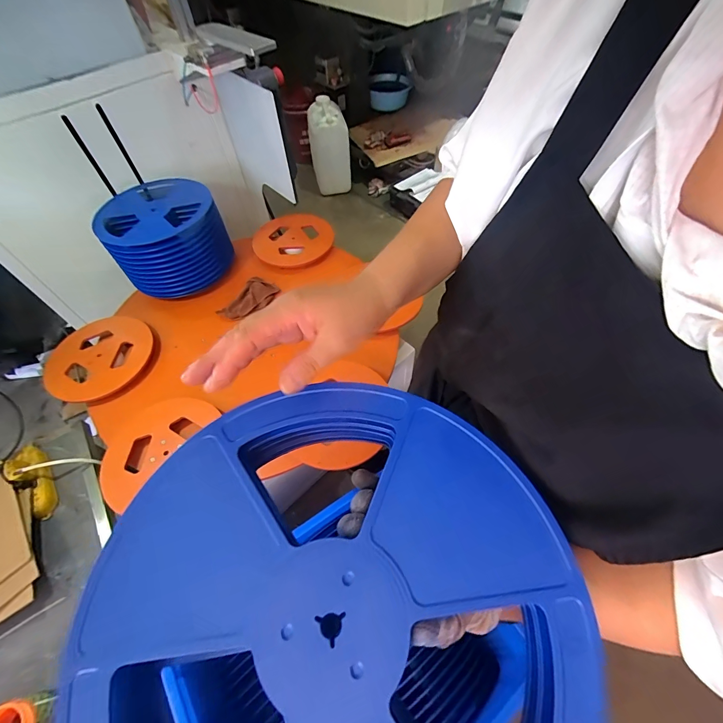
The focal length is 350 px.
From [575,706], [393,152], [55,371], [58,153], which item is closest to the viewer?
[575,706]

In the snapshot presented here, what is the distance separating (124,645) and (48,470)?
860mm

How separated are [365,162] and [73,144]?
1648 mm

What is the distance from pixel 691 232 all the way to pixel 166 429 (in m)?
0.92

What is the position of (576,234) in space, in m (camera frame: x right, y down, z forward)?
(0.125, -0.074, 0.204)

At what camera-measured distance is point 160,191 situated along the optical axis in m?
1.07

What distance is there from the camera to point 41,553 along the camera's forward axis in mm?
777

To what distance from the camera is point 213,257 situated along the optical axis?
109.3 cm

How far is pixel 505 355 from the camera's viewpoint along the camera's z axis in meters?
0.26

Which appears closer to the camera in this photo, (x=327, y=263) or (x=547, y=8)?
(x=547, y=8)

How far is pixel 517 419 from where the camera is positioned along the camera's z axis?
0.815 feet

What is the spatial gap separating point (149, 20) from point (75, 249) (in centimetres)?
71.3

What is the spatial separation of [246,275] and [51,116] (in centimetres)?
63.6

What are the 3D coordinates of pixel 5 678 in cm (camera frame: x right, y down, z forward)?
(-64.8, 57.7, 64.2)

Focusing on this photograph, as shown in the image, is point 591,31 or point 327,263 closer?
point 591,31

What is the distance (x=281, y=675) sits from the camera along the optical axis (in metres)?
0.21

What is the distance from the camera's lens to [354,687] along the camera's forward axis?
209 mm

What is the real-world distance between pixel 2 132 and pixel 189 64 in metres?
0.51

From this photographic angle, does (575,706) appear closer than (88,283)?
Yes

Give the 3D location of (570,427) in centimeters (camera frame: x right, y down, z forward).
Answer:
(12.6, 4.0, 21.3)

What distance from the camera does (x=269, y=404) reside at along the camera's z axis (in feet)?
0.93

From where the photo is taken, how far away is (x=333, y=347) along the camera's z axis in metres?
0.25

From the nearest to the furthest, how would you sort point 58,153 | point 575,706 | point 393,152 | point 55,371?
point 575,706
point 55,371
point 58,153
point 393,152
